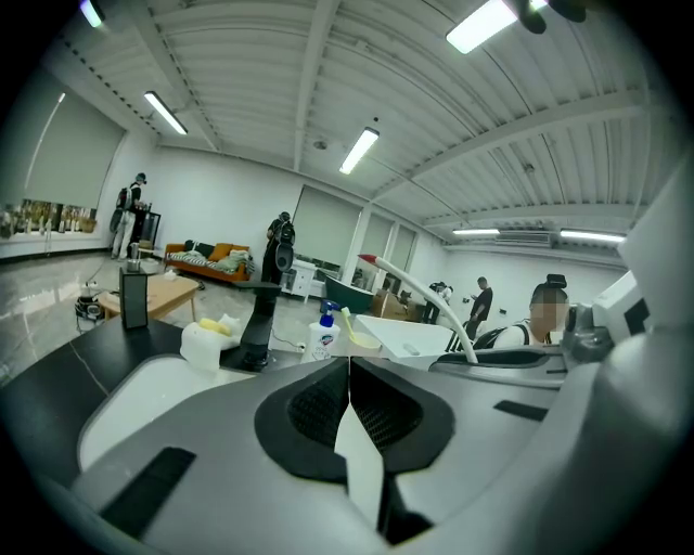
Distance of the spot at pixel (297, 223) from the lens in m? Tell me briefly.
It's 3.58 meters away.

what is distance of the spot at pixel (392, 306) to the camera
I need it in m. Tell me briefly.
Roughly 3.80 meters.

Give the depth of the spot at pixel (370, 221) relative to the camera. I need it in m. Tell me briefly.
Roughly 4.20 meters.

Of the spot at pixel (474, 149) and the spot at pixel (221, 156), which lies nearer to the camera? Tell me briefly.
The spot at pixel (474, 149) is closer to the camera.

